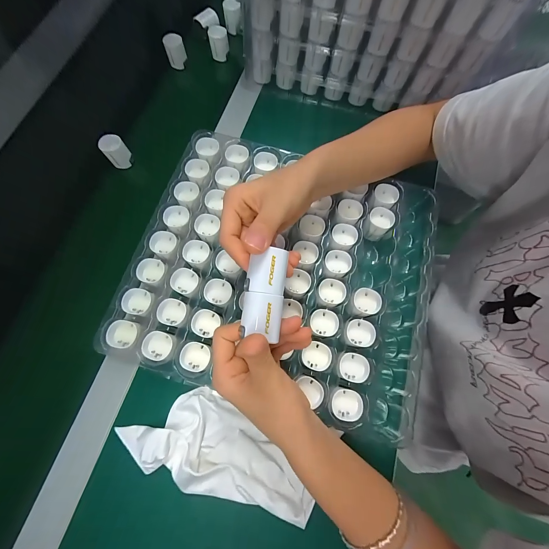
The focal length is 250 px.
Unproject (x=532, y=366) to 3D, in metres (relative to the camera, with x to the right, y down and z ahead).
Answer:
(0.218, 0.078, 0.211)

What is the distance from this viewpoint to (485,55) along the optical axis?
0.30 m

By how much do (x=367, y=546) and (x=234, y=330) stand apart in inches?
7.75

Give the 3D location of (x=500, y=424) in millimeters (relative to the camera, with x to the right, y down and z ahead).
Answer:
(200, 133, 221)

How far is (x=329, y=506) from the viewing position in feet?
0.65

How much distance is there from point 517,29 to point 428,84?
0.09m

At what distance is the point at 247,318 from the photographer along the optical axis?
0.18 meters

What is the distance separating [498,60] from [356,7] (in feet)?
0.61

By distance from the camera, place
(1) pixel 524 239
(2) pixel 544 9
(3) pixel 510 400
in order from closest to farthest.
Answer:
(3) pixel 510 400 → (1) pixel 524 239 → (2) pixel 544 9

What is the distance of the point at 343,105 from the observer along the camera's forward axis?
1.299 feet

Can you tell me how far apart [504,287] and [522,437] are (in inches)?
5.32

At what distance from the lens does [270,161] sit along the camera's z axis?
0.34 metres

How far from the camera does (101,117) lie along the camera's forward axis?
587mm

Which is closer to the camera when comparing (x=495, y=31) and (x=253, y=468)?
(x=253, y=468)

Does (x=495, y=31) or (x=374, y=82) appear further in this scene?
(x=374, y=82)

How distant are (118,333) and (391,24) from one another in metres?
0.47

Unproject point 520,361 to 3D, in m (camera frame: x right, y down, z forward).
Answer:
(0.219, 0.077, 0.222)

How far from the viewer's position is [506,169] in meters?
0.24

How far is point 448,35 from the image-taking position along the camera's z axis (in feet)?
0.97

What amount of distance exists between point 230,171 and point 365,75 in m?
0.24

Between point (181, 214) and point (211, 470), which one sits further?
point (181, 214)

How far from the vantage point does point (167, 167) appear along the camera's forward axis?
2.254 feet

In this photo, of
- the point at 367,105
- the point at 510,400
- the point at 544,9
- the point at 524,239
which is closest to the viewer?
the point at 510,400
